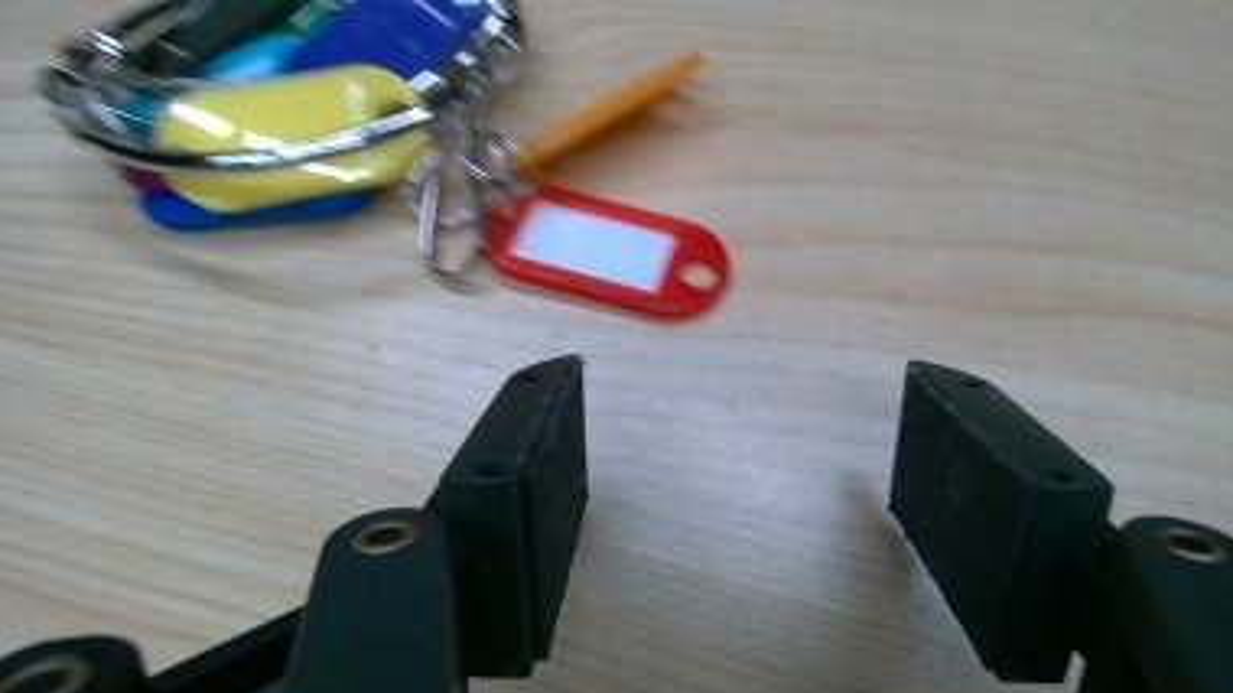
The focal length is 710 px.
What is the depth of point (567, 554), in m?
0.086
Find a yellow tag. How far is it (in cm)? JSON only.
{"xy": [258, 115], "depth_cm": 12.6}
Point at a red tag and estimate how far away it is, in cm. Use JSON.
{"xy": [577, 245], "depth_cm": 13.4}
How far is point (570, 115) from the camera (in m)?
0.154
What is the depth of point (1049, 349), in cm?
13.0
